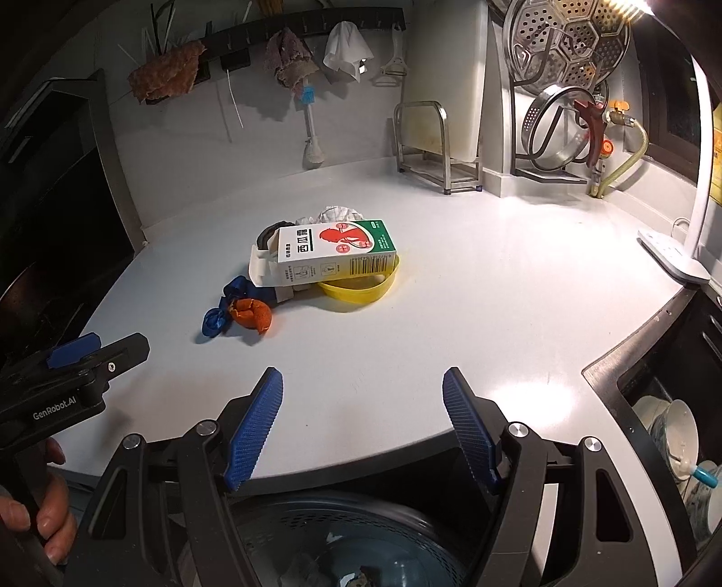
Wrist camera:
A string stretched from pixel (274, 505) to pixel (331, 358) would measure 5.1 inches.
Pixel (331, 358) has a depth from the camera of 7.7 inches.
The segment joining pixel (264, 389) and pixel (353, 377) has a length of 3.6 inches.
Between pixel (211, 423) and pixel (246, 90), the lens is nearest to pixel (211, 423).
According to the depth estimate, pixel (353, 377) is 7.1 inches from the camera.
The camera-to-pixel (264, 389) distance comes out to 3.8 inches.
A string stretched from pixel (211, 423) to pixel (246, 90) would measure 25.3 inches.
